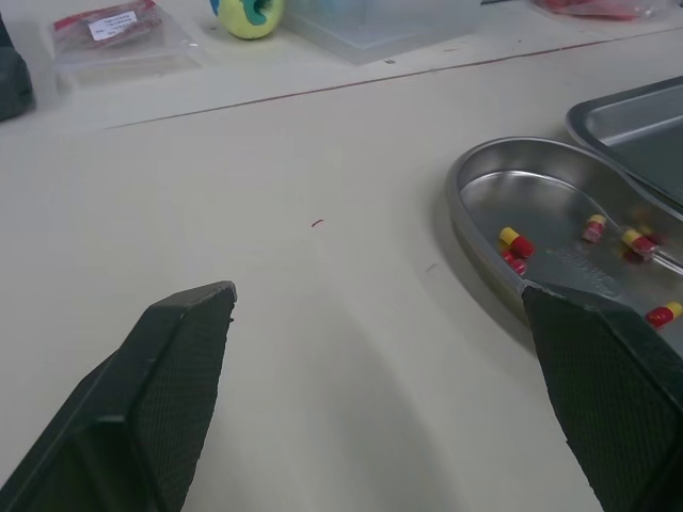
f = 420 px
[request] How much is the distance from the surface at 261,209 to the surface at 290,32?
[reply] 26.4 centimeters
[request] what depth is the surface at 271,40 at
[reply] 39.0 centimeters
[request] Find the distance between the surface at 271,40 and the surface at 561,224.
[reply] 30.8 centimeters
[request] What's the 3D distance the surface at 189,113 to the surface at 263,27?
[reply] 14.3 centimeters
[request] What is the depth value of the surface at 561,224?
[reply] 23.0 centimeters
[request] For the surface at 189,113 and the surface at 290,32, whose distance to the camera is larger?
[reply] The surface at 290,32
